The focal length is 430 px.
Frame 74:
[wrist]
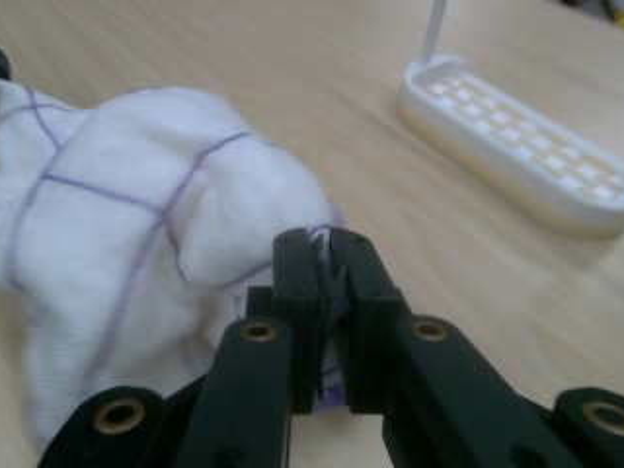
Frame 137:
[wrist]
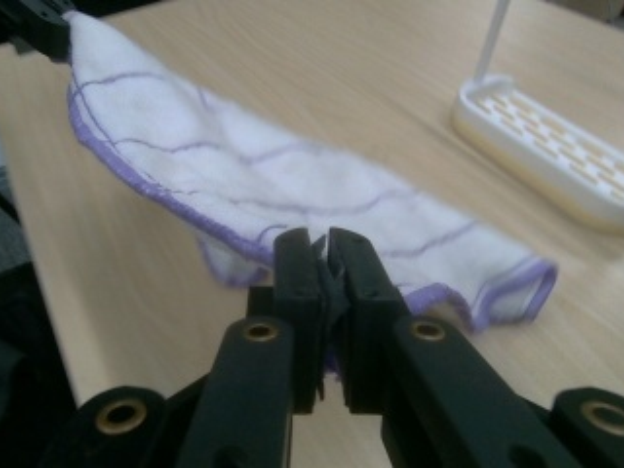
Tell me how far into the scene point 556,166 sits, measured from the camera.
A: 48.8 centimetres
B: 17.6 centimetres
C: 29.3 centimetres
C: 29.3 centimetres

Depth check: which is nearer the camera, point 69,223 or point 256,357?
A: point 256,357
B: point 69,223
A: point 256,357

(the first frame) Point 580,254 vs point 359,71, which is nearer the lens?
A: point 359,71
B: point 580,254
B: point 580,254

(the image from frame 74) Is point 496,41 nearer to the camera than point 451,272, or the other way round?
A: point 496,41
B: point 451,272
B: point 451,272

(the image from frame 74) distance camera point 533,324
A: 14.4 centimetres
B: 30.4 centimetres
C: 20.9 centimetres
C: 20.9 centimetres

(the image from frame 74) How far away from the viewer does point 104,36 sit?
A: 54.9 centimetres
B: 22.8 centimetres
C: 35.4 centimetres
C: 35.4 centimetres

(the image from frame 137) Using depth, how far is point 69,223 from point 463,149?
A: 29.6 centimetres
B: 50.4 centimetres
A: 29.6 centimetres

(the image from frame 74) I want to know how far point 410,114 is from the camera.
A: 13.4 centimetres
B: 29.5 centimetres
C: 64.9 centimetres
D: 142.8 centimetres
B: 29.5 centimetres

